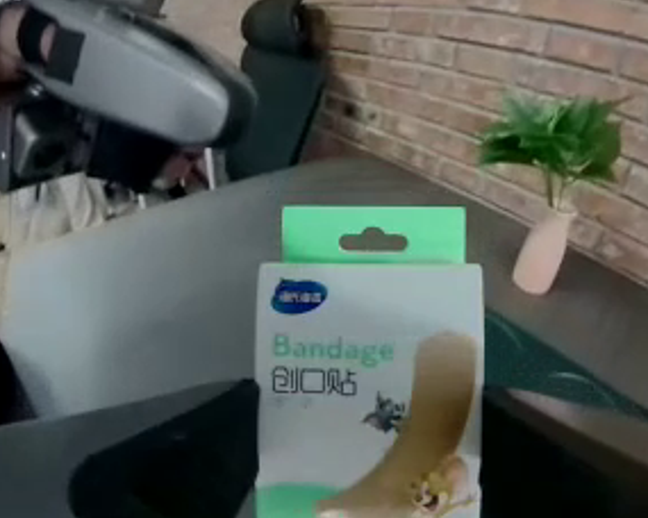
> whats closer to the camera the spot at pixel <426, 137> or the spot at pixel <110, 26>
The spot at pixel <110, 26>.
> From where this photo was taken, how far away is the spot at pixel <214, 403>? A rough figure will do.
About 77 millimeters.
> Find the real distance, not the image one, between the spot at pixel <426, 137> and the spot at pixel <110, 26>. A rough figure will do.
About 715 millimeters.
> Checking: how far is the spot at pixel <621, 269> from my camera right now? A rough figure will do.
About 460 millimeters.
